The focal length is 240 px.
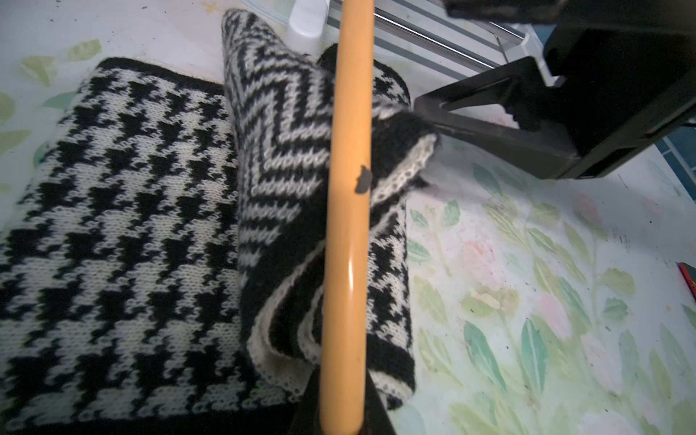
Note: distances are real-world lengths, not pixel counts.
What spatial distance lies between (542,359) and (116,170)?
316 millimetres

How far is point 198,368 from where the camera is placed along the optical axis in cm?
11.4

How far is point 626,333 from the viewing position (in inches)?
8.71

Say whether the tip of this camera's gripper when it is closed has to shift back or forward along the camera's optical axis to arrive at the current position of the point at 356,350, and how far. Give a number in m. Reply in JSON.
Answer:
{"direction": "back", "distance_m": 0.033}

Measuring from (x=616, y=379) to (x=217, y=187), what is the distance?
1.103ft

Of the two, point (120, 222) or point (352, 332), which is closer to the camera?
point (352, 332)

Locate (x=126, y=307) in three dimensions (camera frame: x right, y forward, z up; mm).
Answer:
(-104, 117, -34)

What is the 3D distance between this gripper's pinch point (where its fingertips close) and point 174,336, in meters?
0.084

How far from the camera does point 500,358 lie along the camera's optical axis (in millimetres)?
176

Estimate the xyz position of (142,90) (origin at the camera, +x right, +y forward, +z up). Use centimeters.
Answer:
(-13.9, 17.0, 9.4)

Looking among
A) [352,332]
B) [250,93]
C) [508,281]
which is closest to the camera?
[352,332]

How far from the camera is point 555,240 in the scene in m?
0.248

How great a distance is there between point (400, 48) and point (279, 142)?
0.318m

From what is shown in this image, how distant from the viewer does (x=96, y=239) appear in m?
0.126

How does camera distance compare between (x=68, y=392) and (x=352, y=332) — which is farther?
(x=68, y=392)

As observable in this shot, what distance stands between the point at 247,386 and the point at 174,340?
0.134 feet

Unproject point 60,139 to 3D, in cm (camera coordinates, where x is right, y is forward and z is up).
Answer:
(-16.5, 14.3, 5.2)

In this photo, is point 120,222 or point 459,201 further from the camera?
point 459,201

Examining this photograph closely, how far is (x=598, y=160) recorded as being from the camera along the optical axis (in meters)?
0.130

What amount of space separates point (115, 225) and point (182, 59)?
155 millimetres

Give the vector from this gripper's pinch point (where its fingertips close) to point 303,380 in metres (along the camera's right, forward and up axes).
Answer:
(-0.017, 0.015, -0.012)

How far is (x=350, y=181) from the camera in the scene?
66 millimetres

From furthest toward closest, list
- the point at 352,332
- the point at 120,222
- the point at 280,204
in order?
the point at 120,222, the point at 280,204, the point at 352,332

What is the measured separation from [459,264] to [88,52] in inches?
12.98

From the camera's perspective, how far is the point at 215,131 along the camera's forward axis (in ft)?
0.560

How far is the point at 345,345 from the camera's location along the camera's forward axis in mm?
62

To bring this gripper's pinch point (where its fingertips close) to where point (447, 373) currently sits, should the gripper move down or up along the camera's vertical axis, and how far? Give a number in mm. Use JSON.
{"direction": "down", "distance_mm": 37}
